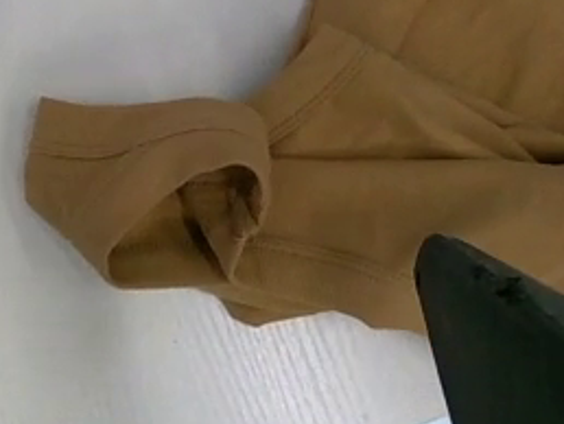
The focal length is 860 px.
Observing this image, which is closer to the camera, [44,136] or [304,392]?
[44,136]

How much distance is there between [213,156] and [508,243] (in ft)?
0.40

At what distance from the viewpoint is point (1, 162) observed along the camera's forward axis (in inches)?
14.37

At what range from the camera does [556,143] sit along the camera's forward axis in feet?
1.30

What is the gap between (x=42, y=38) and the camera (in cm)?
37.3

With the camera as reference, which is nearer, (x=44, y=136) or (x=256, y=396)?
(x=44, y=136)

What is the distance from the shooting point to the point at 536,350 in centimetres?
10.9

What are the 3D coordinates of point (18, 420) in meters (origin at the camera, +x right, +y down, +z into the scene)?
(-0.112, 0.089, 0.360)

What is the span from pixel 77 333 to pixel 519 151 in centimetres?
21.0

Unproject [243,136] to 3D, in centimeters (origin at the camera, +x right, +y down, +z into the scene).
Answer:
(-1.5, -3.0, 33.5)

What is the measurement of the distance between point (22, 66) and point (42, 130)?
0.131 feet

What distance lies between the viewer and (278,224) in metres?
0.36

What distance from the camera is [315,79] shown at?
36.3 centimetres

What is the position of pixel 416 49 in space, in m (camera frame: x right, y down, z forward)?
(0.062, -0.076, 0.402)

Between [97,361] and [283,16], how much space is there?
0.587ft

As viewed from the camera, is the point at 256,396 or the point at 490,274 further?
the point at 256,396

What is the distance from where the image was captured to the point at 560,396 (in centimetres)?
10.3

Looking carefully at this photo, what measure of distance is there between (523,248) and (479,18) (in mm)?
119

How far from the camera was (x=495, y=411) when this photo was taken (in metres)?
0.12

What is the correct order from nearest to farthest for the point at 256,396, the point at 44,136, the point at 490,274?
1. the point at 490,274
2. the point at 44,136
3. the point at 256,396

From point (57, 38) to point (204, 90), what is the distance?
0.07 metres

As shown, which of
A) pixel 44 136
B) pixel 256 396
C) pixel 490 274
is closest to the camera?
pixel 490 274

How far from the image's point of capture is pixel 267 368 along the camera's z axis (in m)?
0.39
